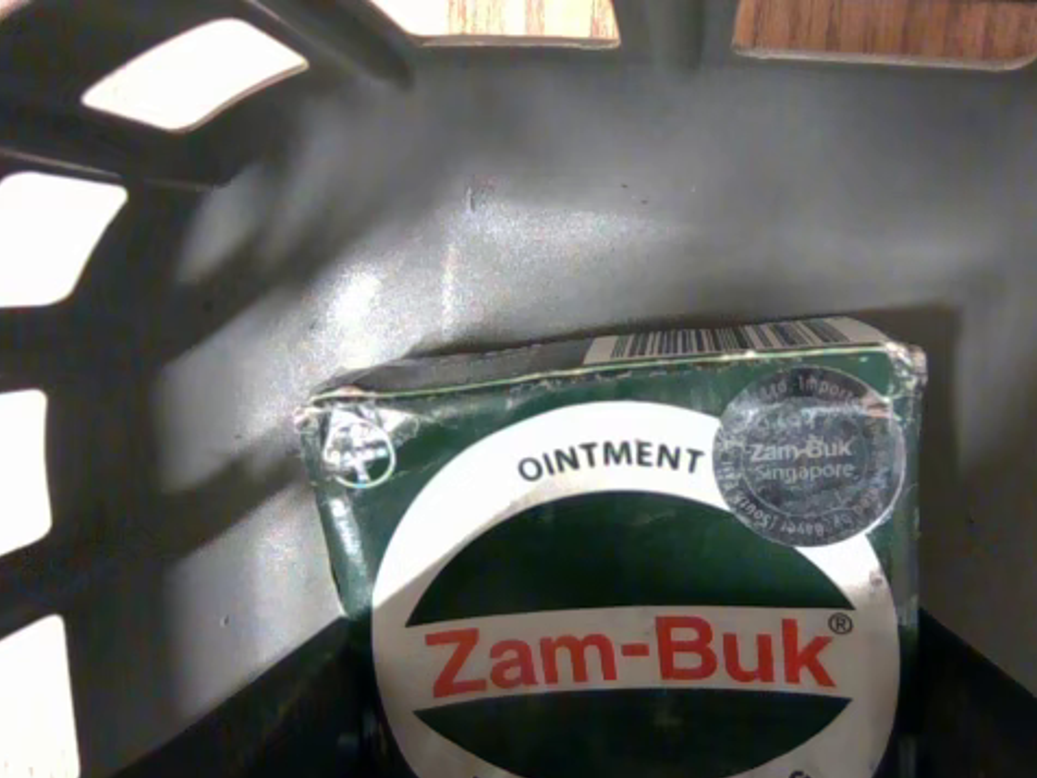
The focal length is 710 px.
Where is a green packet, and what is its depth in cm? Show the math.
Pixel: (617, 504)
Edge pixels: (330, 551), (913, 551)
Size in pixels = 913 - 330 = 583 px
Real size ~ 6.0 cm
Depth = focal length * real size / size in pixels = 710 * 6.0 / 583 = 7.3 cm
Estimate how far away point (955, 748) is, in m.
0.067
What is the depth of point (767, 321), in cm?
9.0
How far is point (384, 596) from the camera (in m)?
0.074
